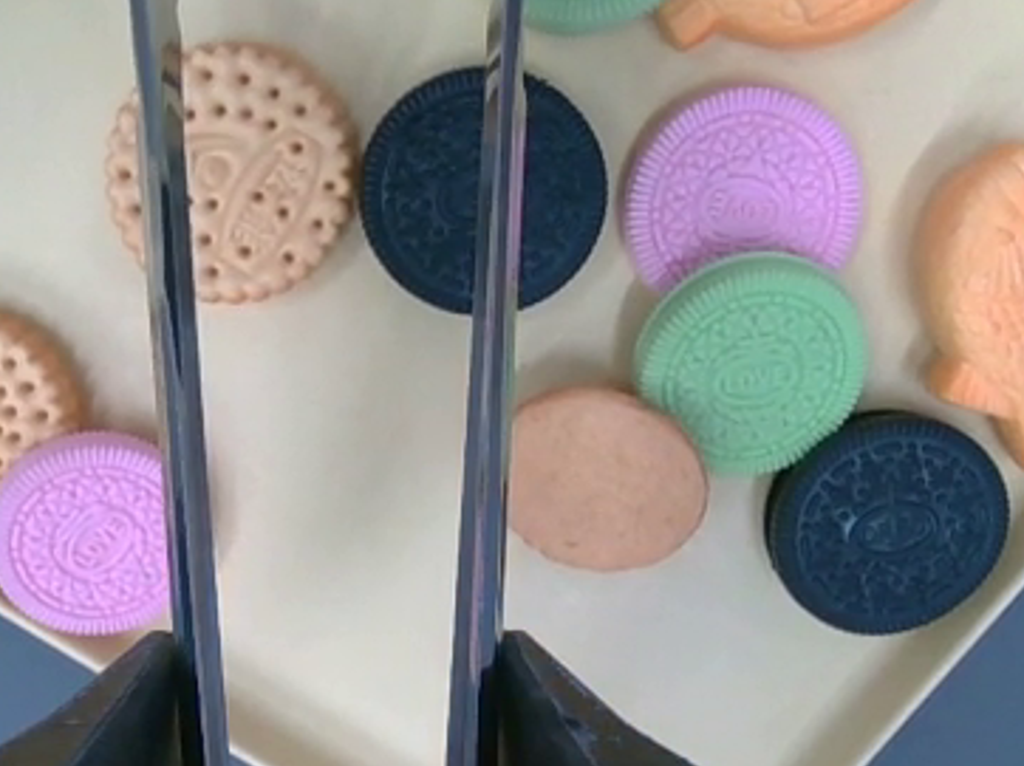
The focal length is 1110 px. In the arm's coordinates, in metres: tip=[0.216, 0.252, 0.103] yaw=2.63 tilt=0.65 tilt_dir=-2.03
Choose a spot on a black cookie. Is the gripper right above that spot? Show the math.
Black cookie: at (425, 190)
Going straight down, the gripper lands at: (359, 504)
Error right in the image ≈ 0.012 m
Error up in the image ≈ 0.063 m
Image right, in the arm's axes = (cos(yaw), sin(yaw)) = (cos(2.63), sin(2.63)) = (-0.872, 0.490)
Image up, in the arm's axes = (-sin(yaw), cos(yaw)) = (-0.490, -0.872)
Move = error right · image right + error up · image up = 0.012 · (-0.872, 0.490) + 0.063 · (-0.490, -0.872) = (-0.041, -0.049) m
Goal = tip + move = (0.216, 0.252) + (-0.041, -0.049) = (0.175, 0.203) m
Length of the move = √((-0.041)² + (-0.049)²) = 0.064 m
Lined up (within 0.02 m)? 0.064 ≥ 0.02, so no
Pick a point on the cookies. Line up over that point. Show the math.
Cookies: at (230, 171)
Going straight down, the gripper lands at: (359, 504)
Error right in the image ≈ -0.025 m
Error up in the image ≈ 0.066 m
Image right, in the arm's axes = (cos(yaw), sin(yaw)) = (cos(2.63), sin(2.63)) = (-0.872, 0.490)
Image up, in the arm's axes = (-sin(yaw), cos(yaw)) = (-0.490, -0.872)
Move = error right · image right + error up · image up = -0.025 · (-0.872, 0.490) + 0.066 · (-0.490, -0.872) = (-0.011, -0.070) m
Goal = tip + move = (0.216, 0.252) + (-0.011, -0.070) = (0.205, 0.182) m
Length of the move = √((-0.011)² + (-0.070)²) = 0.071 m
Lined up before the move (within 0.02 m)? 0.071 ≥ 0.02, so no
